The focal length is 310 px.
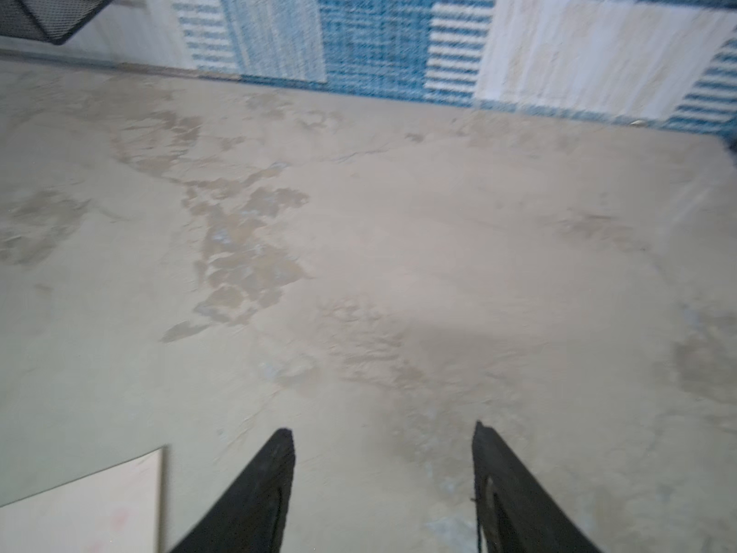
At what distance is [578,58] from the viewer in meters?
0.361

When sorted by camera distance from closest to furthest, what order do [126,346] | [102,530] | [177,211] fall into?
[102,530] < [126,346] < [177,211]

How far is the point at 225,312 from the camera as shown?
0.260m

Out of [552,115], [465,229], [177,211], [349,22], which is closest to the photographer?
[465,229]

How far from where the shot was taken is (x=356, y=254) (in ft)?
0.935

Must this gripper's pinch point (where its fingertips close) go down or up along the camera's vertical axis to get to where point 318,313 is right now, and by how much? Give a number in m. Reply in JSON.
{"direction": "up", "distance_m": 0.021}

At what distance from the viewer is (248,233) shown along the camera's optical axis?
301 millimetres

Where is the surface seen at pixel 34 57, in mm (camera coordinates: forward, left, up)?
(486, 496, 305)

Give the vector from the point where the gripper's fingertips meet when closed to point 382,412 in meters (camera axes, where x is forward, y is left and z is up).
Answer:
(0.122, -0.006, -0.039)

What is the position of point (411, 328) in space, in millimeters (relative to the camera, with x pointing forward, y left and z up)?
(247, -35, -39)

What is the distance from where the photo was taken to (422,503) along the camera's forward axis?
190 millimetres

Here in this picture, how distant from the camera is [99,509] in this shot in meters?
0.196

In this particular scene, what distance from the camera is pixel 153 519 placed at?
0.192 meters

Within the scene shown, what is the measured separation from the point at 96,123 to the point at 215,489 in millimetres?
428

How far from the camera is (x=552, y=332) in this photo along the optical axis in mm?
242

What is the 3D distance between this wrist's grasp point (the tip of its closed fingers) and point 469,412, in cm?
14.3

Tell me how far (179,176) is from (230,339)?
0.200 metres

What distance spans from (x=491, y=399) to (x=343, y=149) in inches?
11.30

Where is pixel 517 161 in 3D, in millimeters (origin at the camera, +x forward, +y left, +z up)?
(345, -170, 124)

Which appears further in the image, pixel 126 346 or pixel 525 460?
pixel 126 346

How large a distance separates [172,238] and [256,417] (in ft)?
0.599

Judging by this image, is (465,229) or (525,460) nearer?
(525,460)

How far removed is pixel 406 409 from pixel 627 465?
0.480 ft

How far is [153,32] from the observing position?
44.6cm

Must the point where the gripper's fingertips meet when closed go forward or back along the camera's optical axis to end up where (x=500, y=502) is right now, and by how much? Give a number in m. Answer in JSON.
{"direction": "back", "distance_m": 0.020}

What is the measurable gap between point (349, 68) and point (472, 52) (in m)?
0.165
